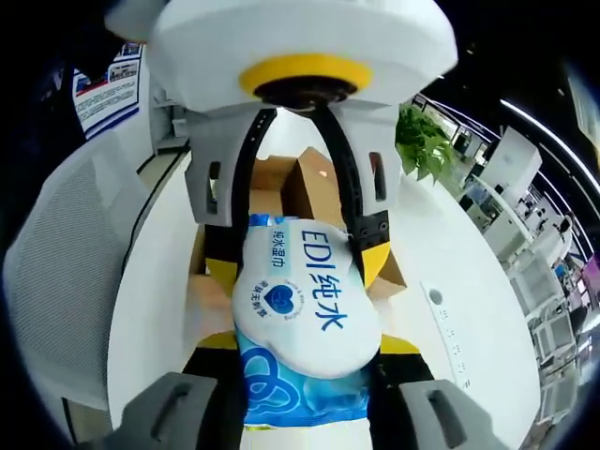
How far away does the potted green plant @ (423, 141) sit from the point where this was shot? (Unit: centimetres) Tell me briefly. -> Close to 45.2 centimeters.
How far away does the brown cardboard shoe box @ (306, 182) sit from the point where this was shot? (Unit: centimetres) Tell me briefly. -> Close to 34.0 centimeters.
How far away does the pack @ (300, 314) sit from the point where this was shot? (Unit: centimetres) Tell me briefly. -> Close to 8.6 centimeters.
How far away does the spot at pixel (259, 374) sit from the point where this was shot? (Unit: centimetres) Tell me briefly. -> Close to 6.9 centimeters.
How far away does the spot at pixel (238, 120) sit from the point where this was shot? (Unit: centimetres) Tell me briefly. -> Close to 6.8 centimeters.
